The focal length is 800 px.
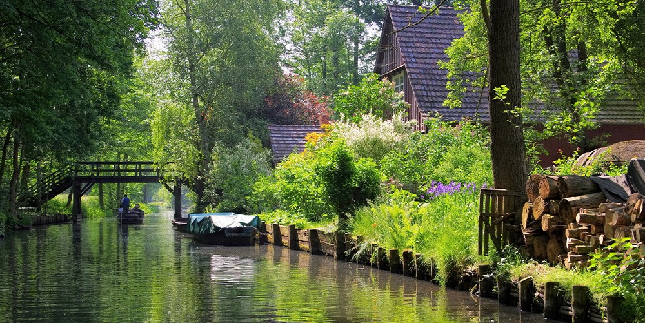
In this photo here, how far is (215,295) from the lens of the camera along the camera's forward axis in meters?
13.8

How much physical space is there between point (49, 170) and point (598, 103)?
1542 inches

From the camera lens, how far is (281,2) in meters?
44.1

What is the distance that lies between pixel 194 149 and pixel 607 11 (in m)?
27.9

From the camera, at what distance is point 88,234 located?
3547 centimetres

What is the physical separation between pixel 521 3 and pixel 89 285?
13573 millimetres

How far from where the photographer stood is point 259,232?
27.6 meters

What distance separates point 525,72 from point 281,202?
434 inches

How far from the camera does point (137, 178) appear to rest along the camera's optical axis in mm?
50125

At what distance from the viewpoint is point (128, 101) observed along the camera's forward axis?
58750 millimetres

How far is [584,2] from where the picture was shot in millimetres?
17500

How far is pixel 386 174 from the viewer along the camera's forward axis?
2305 centimetres

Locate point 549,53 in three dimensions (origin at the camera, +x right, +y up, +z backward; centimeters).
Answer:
(652, 309, -2288)

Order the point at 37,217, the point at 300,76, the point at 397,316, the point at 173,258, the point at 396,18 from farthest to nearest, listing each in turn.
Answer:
1. the point at 300,76
2. the point at 37,217
3. the point at 396,18
4. the point at 173,258
5. the point at 397,316

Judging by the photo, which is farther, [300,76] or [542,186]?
[300,76]

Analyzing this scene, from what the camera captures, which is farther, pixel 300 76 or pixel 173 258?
pixel 300 76

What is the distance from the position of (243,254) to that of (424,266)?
358 inches

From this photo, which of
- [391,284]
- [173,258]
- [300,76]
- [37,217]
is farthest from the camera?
[300,76]

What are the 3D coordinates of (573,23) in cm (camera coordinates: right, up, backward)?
(621, 341, -1973)

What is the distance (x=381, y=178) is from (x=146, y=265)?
271 inches

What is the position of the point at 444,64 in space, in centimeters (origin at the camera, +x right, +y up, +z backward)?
(367, 293, -2400)

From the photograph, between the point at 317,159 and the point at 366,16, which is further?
the point at 366,16

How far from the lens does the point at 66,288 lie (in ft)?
48.6
